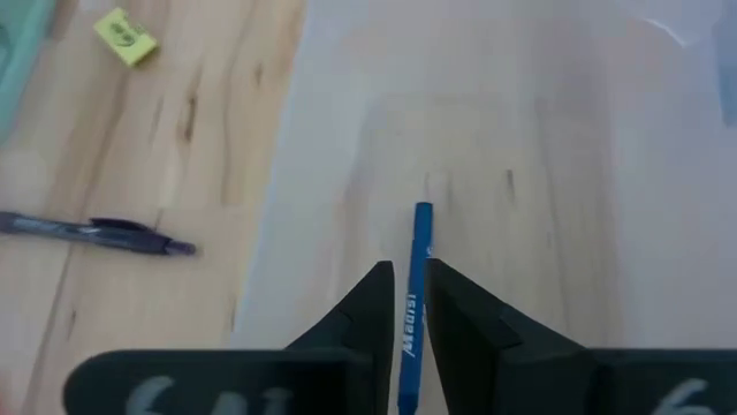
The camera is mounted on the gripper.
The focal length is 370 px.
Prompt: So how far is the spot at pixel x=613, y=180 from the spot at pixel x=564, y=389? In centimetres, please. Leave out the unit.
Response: 14.1

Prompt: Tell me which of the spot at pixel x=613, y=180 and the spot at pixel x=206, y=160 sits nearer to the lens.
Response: spot at pixel x=613, y=180

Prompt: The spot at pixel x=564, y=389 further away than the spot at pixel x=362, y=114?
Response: no

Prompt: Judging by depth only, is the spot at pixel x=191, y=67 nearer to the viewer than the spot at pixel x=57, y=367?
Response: no

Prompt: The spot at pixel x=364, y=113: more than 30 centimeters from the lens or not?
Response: no

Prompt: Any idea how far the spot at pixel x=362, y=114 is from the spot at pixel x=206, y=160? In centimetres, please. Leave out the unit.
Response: 8.0

